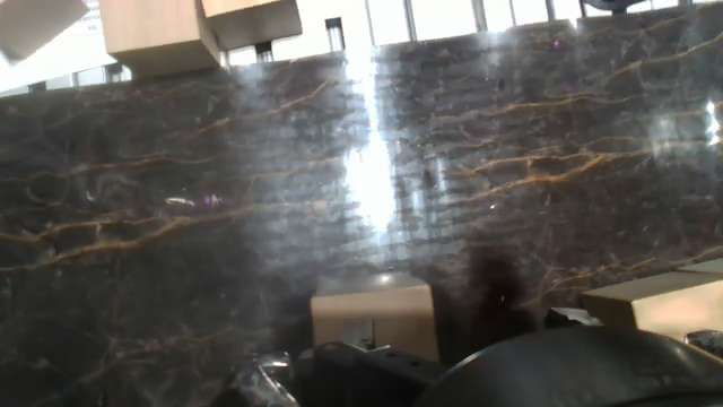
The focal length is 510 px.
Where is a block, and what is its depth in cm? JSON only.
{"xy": [250, 22], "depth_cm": 28.4}
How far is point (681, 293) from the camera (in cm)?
25.4
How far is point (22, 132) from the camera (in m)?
0.299
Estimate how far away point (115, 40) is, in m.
0.263
